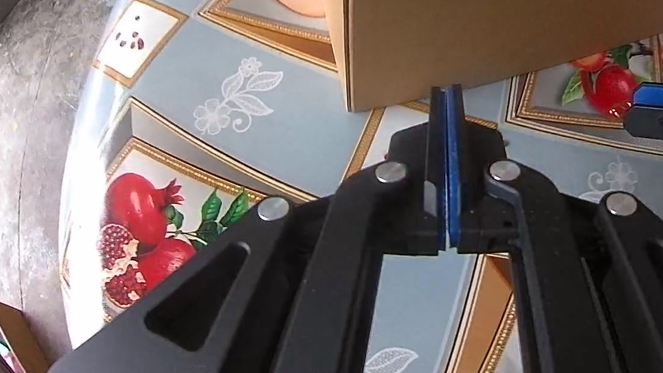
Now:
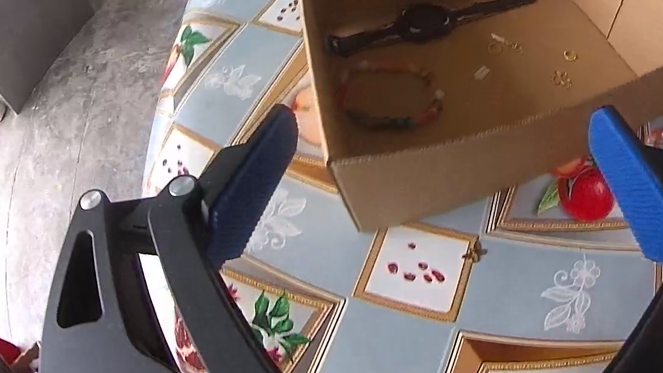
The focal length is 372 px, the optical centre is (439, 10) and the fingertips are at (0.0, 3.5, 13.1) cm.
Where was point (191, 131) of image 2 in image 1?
[155, 2]
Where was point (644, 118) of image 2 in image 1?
[657, 28]
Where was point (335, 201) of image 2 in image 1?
[320, 74]
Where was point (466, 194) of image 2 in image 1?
[483, 68]
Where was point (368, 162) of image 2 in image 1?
out of view
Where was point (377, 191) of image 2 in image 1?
[387, 24]
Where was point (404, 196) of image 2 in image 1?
[414, 48]
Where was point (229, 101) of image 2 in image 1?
out of view
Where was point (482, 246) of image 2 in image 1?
[503, 136]
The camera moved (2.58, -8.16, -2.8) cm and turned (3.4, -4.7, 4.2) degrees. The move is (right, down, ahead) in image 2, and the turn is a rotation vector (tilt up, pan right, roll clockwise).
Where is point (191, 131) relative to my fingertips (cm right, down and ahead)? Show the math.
Same point in image 1: (155, 2)
Lens distortion: too large to triangulate
Depth ~ 25.0 cm
Right of the camera ~ -20.9 cm
Down from the camera ~ 10.3 cm
From the fingertips = (right, down, depth) - fingertips = (-20.9, 10.3, 25.0) - (0.0, 3.5, 13.1) = (-20.9, 6.8, 11.9) cm
Between the fingers? no
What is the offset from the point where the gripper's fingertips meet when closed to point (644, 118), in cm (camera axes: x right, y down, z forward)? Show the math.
Same point in image 1: (657, 28)
Lens distortion: too large to triangulate
Depth ~ 26.7 cm
Right of the camera ~ 17.2 cm
Down from the camera ~ 9.1 cm
From the fingertips = (right, down, depth) - fingertips = (17.2, 9.1, 26.7) - (0.0, 3.5, 13.1) = (17.2, 5.6, 13.6) cm
Between the fingers? no
